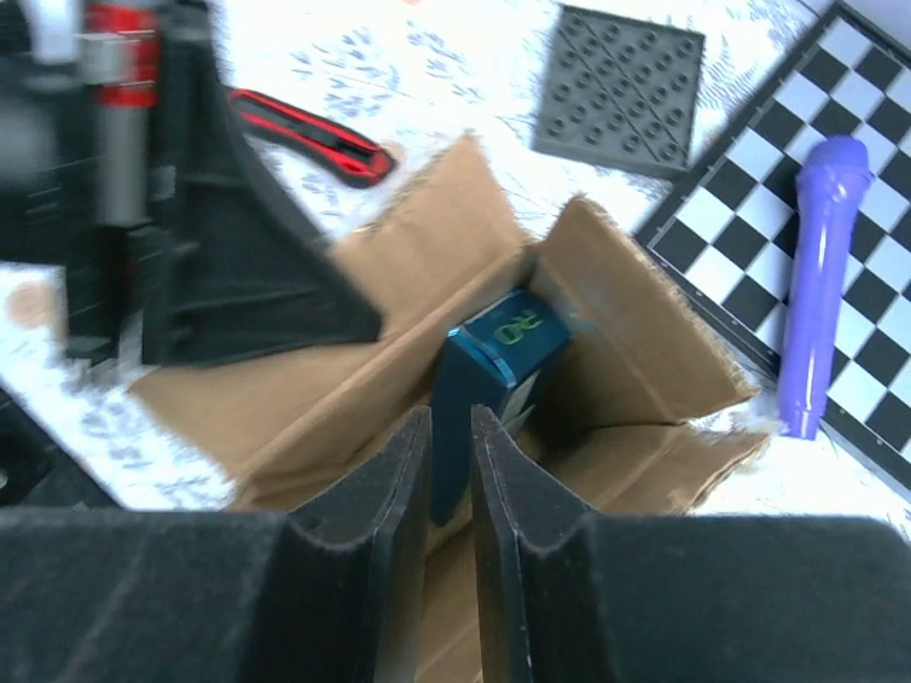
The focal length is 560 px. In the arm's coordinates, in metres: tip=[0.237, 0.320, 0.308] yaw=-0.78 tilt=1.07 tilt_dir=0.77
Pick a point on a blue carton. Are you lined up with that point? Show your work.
Blue carton: at (501, 355)
Where the gripper would land, going straight down: (445, 441)
Error right in the image ≈ 0.024 m
Error up in the image ≈ 0.035 m
Image right, in the arm's axes = (cos(yaw), sin(yaw)) = (cos(-0.78), sin(-0.78)) = (0.711, -0.703)
Image up, in the arm's axes = (-sin(yaw), cos(yaw)) = (0.703, 0.711)
Move = error right × image right + error up × image up = 0.024 × (0.711, -0.703) + 0.035 × (0.703, 0.711) = (0.042, 0.008) m
Goal = tip + move = (0.237, 0.320) + (0.042, 0.008) = (0.279, 0.328) m
Length of the move = √(0.042² + 0.008²) = 0.043 m
Lined up (within 0.02 m)? 0.043 ≥ 0.02, so no
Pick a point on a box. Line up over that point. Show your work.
Box: at (286, 420)
Where the gripper would land, going straight down: (445, 441)
Error right in the image ≈ -0.063 m
Error up in the image ≈ 0.004 m
Image right, in the arm's axes = (cos(yaw), sin(yaw)) = (cos(-0.78), sin(-0.78)) = (0.711, -0.703)
Image up, in the arm's axes = (-sin(yaw), cos(yaw)) = (0.703, 0.711)
Move = error right × image right + error up × image up = -0.063 × (0.711, -0.703) + 0.004 × (0.703, 0.711) = (-0.042, 0.047) m
Goal = tip + move = (0.237, 0.320) + (-0.042, 0.047) = (0.195, 0.367) m
Length of the move = √((-0.042)² + 0.047²) = 0.063 m
Lined up before moving (within 0.02 m)? 0.063 ≥ 0.02, so no
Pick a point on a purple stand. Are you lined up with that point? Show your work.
Purple stand: at (833, 181)
Where the gripper would land, going straight down: (445, 441)
Error right in the image ≈ 0.289 m
Error up in the image ≈ 0.193 m
Image right, in the arm's axes = (cos(yaw), sin(yaw)) = (cos(-0.78), sin(-0.78)) = (0.711, -0.703)
Image up, in the arm's axes = (-sin(yaw), cos(yaw)) = (0.703, 0.711)
Move = error right × image right + error up × image up = 0.289 × (0.711, -0.703) + 0.193 × (0.703, 0.711) = (0.341, -0.066) m
Goal = tip + move = (0.237, 0.320) + (0.341, -0.066) = (0.578, 0.254) m
Length of the move = √(0.341² + (-0.066)²) = 0.347 m
Lined up (within 0.02 m)? 0.347 ≥ 0.02, so no
